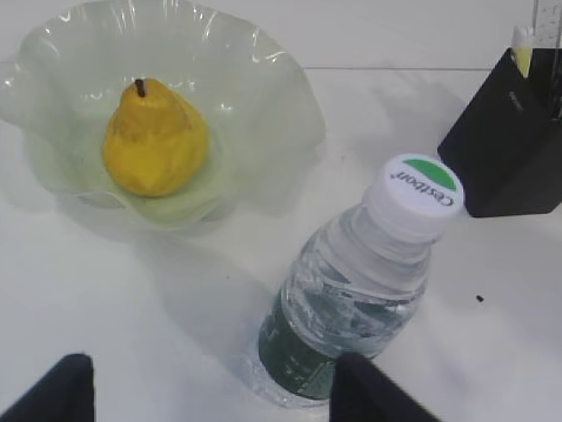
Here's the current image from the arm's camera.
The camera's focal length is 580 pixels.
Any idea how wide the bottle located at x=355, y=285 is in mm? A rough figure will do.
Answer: 55 millimeters
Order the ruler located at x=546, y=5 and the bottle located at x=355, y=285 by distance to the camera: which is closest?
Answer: The bottle
